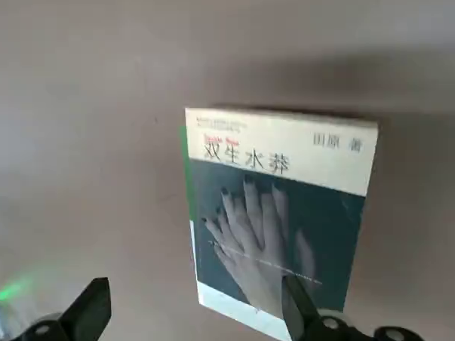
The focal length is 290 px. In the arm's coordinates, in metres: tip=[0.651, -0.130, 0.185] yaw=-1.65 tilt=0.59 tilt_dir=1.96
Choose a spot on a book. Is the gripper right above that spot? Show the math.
Book: pixel (281, 219)
Spot straight below the gripper: (278, 193)
Gap right in the image ~ 0.003 m
Gap up in the image ~ -0.026 m
Image right, in the arm's axes = (cos(yaw), sin(yaw)) = (cos(-1.65), sin(-1.65)) = (-0.079, -0.997)
Image up, in the arm's axes = (-sin(yaw), cos(yaw)) = (0.997, -0.079)
Move = gap right * image right + gap up * image up = 0.003 * (-0.079, -0.997) + (-0.026) * (0.997, -0.079) = (-0.026, -0.001) m
Target = tip + move = (0.651, -0.130) + (-0.026, -0.001) = (0.625, -0.131) m
Distance to move = sqrt((-0.026)**2 + (-0.001)**2) = 0.026 m
Lined up (within 0.02 m)? 0.026 >= 0.02, so no
